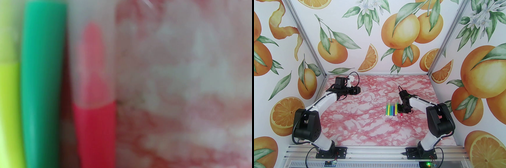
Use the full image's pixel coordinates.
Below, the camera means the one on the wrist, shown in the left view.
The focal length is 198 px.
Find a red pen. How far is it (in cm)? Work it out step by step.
Location: (94, 138)
Opposite edges: (74, 116), (115, 115)
Size in the image = √((115 − 74)² + (116 − 115)²) = 41 px
True size ≈ 1.4 cm
Distance from the camera = focal length × true size ÷ size in the image = 198 × 1.4 ÷ 41 = 6.8 cm
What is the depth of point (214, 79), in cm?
7.0
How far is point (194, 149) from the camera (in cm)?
8.2
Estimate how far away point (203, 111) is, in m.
0.075
